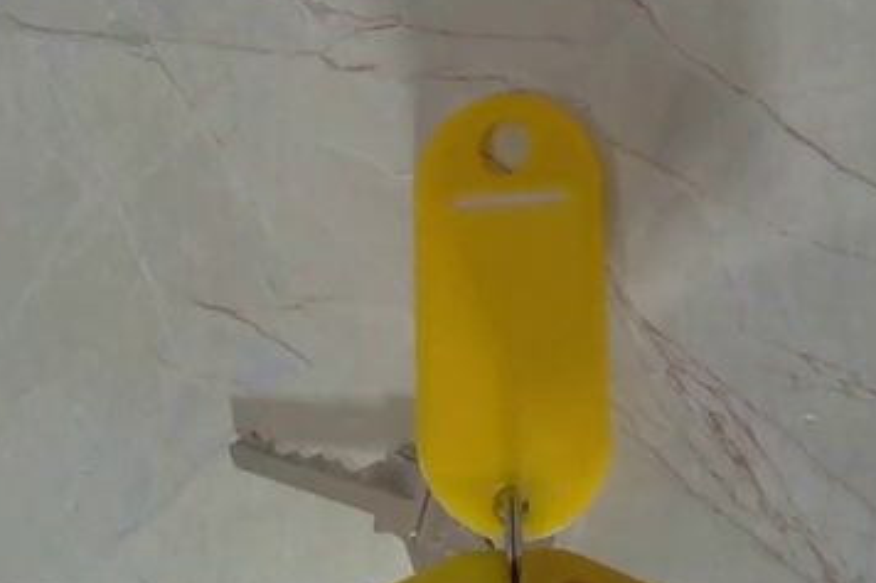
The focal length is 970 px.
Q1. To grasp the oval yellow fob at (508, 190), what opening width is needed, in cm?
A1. 2.1

